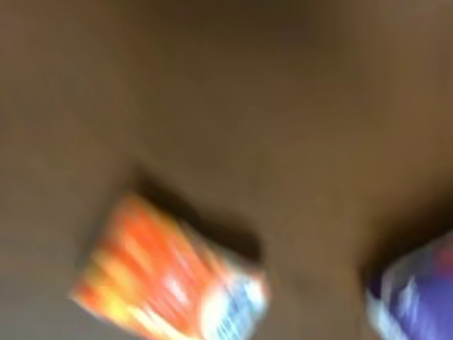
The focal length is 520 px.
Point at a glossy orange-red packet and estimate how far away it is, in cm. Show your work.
Position in the image: (162, 285)
Edge pixels: (146, 337), (202, 240)
Apparent size = √((202 − 146)² + (337 − 240)²) = 112 px
Real size ≈ 4.8 cm
Distance = focal length × real size ÷ apparent size = 520 × 4.8 ÷ 112 = 22.3 cm
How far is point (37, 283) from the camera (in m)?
0.24
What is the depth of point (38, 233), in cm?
23.7
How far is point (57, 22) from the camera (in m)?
0.23
